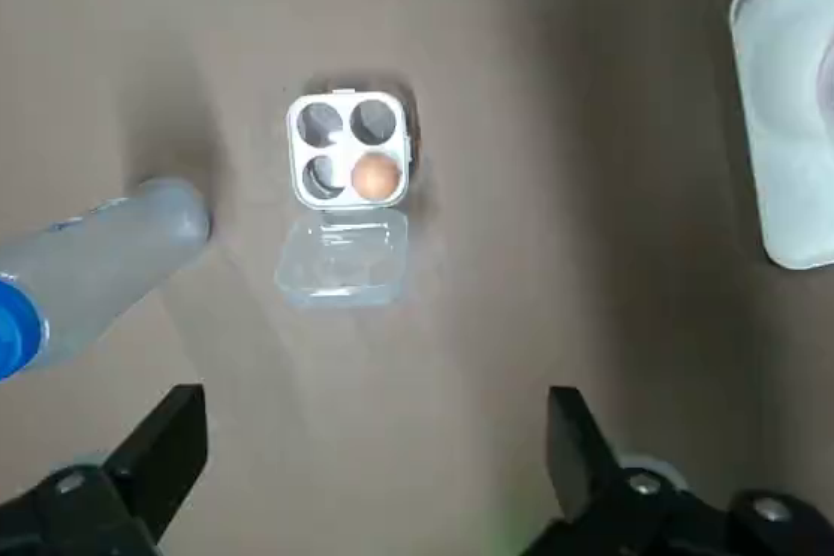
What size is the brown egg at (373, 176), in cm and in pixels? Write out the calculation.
True size ≈ 4.1 cm
Opposite edges: (352, 176), (400, 176)
Size in pixels = 400 − 352 = 48 px
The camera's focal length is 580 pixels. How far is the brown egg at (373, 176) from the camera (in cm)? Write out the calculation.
Distance from the camera = focal length × true size / size in pixels = 580 × 4.1 / 48 = 49.5 cm
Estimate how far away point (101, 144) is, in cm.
55.8
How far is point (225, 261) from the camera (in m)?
0.577
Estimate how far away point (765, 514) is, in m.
0.088
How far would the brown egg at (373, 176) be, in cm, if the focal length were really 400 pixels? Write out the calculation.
Distance from the camera = focal length × true size / size in pixels = 400 × 4.1 / 48 = 34.2 cm
